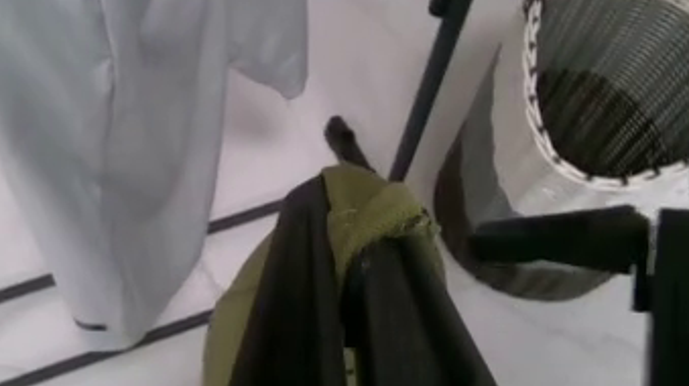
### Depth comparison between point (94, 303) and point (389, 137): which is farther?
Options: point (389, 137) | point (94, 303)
point (389, 137)

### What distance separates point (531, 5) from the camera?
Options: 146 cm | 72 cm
72 cm

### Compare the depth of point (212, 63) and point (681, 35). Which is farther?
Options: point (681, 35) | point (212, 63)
point (681, 35)

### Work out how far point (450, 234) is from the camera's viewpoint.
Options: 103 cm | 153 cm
103 cm

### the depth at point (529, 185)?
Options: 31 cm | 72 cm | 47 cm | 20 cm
72 cm

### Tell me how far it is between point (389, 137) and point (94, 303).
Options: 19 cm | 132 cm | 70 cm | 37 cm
70 cm

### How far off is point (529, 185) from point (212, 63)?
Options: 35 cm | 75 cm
35 cm

